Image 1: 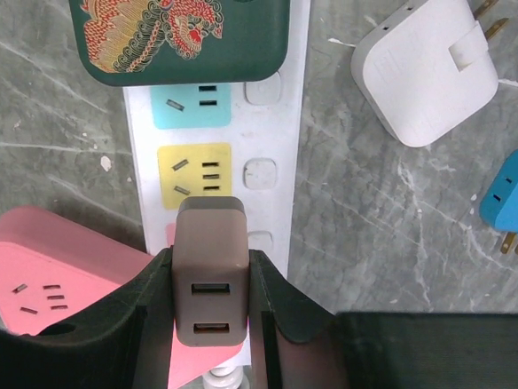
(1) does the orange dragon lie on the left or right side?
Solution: left
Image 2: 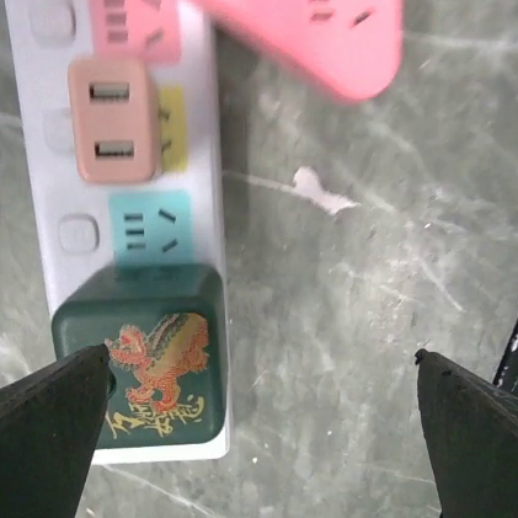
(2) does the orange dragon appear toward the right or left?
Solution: left
